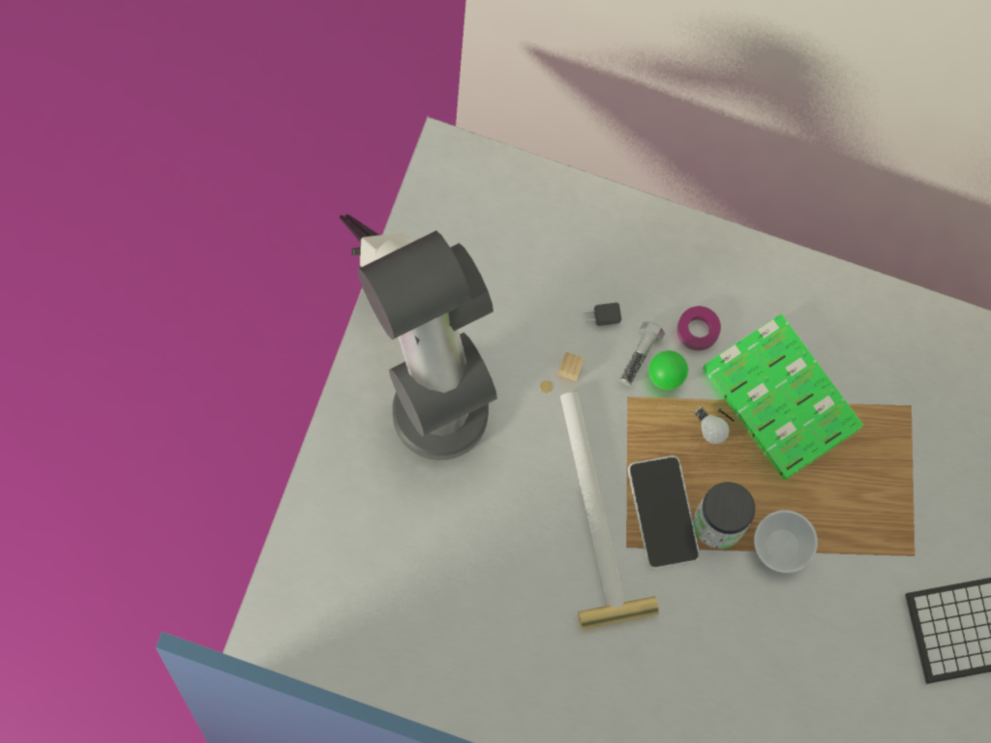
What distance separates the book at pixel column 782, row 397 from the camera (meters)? 3.65m
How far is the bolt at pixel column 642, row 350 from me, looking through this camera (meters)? 3.65m
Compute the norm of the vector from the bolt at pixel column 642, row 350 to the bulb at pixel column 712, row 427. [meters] 0.15m
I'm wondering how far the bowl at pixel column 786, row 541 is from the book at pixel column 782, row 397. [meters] 0.21m
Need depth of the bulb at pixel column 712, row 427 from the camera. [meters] 3.62m
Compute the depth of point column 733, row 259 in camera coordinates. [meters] 3.72m
